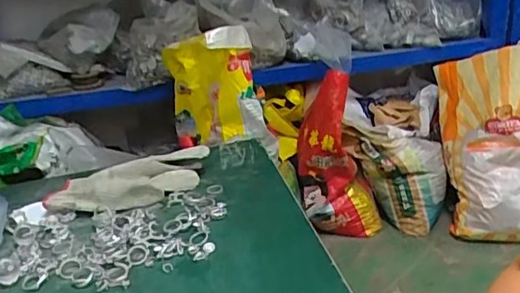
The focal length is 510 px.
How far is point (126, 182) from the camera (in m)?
0.611
